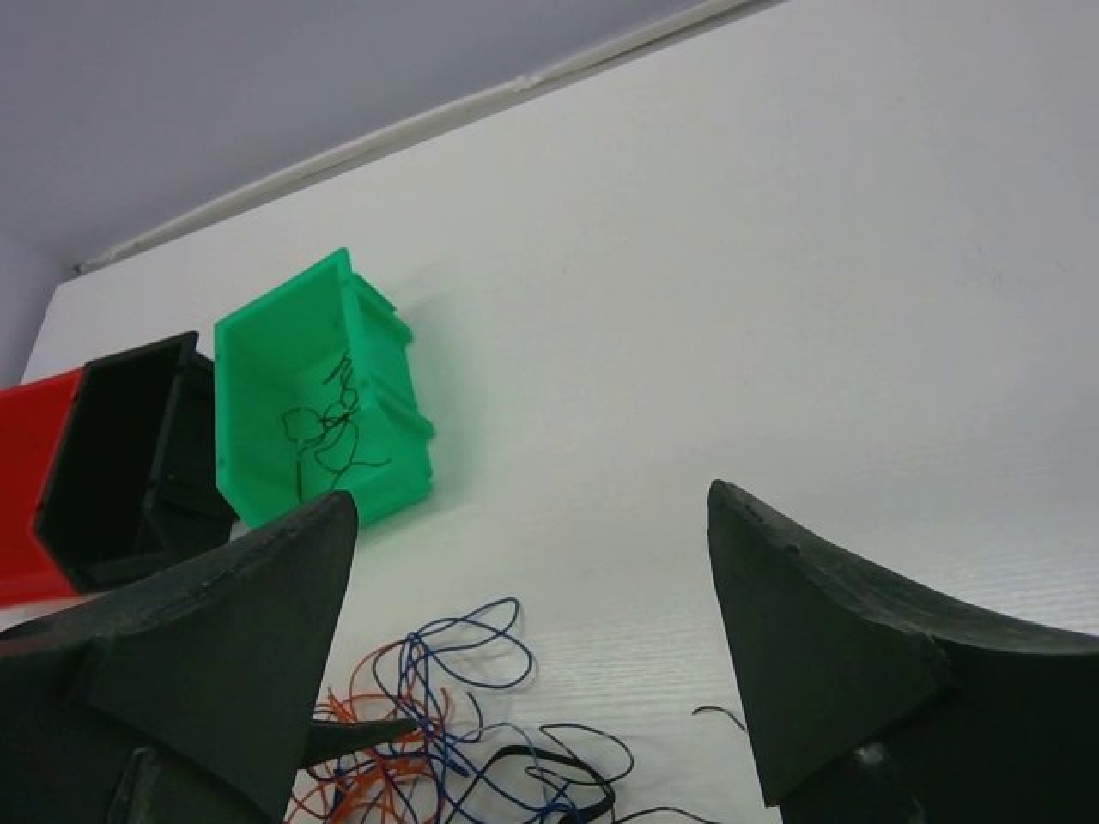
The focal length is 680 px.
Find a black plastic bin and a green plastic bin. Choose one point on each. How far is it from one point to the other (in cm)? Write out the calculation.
Black plastic bin: at (115, 464), depth: about 53.8 cm
Green plastic bin: at (315, 399), depth: about 52.6 cm
Gap across the image: about 17.4 cm
Depth gap = 53.8 - 52.6 = 1.2 cm
Distance = sqrt(gap across the image^2 + depth gap^2) = sqrt(17.4^2 + 1.2^2) = 17.4 cm
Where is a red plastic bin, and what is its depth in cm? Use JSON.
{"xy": [31, 407], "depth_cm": 57.4}
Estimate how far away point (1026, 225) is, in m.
0.37
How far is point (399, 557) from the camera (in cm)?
44.0
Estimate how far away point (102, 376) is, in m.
0.54
